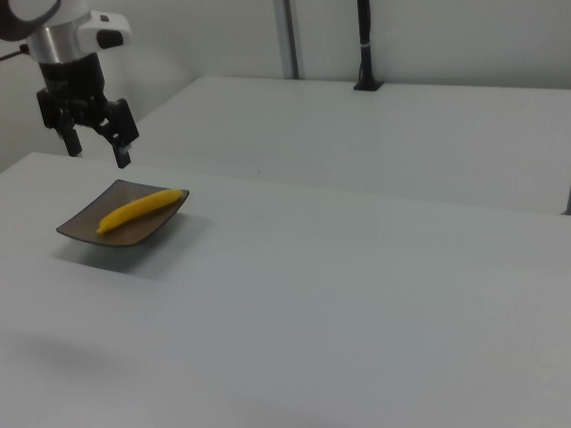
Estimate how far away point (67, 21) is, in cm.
75.8
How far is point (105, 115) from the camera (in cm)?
86.2
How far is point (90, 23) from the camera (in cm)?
77.7
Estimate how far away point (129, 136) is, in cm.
85.7
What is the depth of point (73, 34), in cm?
76.7
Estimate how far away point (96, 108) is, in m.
0.84
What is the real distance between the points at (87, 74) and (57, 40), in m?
0.06
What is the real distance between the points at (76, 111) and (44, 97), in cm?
5.7
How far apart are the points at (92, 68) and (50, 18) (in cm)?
8.7
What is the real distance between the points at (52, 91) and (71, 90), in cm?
3.0
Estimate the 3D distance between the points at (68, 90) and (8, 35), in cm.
13.6
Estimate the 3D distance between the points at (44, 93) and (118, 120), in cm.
13.2
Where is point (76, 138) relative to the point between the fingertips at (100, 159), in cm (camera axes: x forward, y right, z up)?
0.8, -3.8, 3.3
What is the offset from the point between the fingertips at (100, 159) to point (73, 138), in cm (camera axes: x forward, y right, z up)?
0.3, -4.0, 3.2
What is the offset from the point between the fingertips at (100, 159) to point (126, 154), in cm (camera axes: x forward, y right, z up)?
-3.5, 4.8, 0.4
